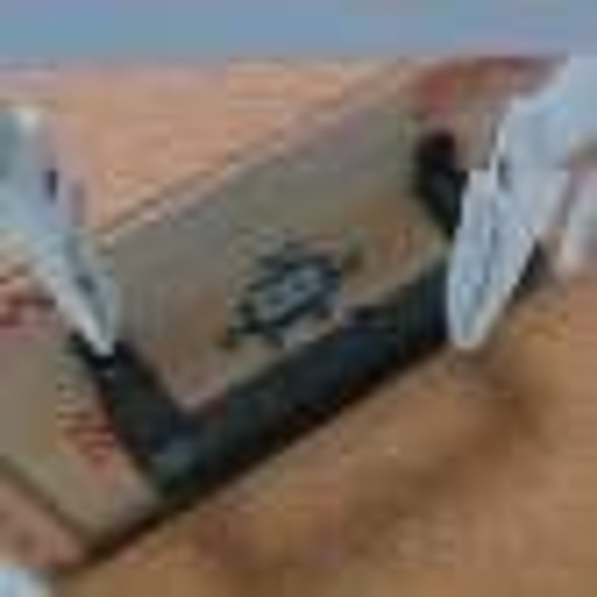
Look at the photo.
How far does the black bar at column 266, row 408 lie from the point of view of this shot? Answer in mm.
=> About 317 millimeters
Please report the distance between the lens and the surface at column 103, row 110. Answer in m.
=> About 0.339 meters
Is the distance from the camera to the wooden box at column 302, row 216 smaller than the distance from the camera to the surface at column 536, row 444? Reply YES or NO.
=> YES
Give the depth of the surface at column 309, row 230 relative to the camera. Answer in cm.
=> About 36.0 centimeters
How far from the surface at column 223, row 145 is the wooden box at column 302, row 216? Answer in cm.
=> About 5.4 centimeters
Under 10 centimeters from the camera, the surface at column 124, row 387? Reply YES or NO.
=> NO
